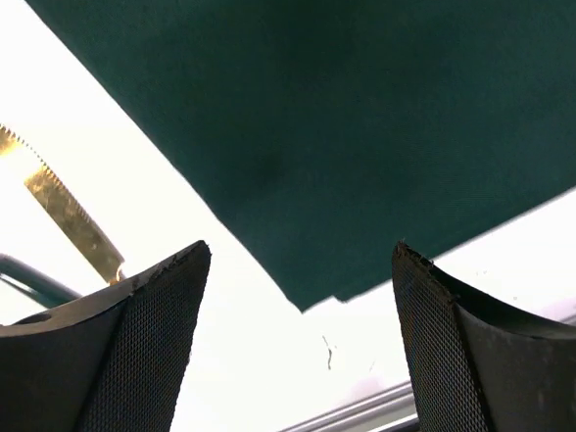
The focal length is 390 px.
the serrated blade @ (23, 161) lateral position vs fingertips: Left: 14 centimeters.
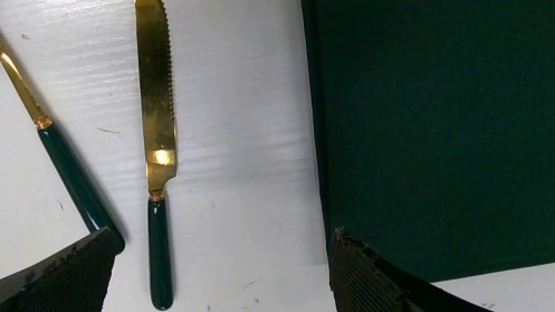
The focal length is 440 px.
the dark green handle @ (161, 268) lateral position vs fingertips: Left: 4 centimeters.
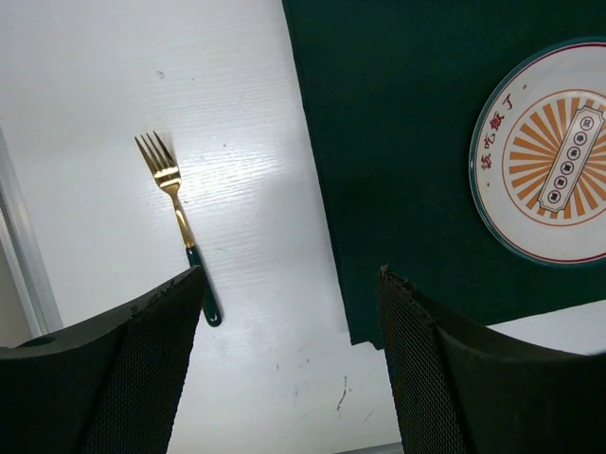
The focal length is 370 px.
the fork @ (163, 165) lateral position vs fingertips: Left: 12 centimeters.
